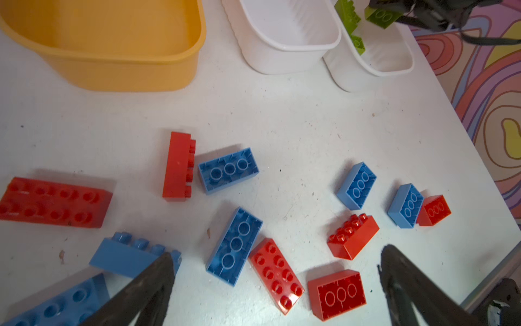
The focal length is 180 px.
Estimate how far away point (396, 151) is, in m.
0.350
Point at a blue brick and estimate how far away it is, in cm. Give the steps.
Position in the image: (230, 254)
Edges: (221, 239), (249, 253)
Apparent size = √((249 - 221)² + (253 - 239)²) = 31 px
Actual size ≈ 3.3 cm
Depth = focal length · actual size / apparent size = 180 · 3.3 / 31 = 19.2 cm
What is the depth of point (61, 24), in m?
0.211
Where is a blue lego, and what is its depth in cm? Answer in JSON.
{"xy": [69, 308], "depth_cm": 13.7}
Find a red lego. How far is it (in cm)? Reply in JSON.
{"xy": [66, 209], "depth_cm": 15.5}
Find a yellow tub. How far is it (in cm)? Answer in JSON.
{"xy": [116, 45], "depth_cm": 22.7}
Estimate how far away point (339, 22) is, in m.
0.294
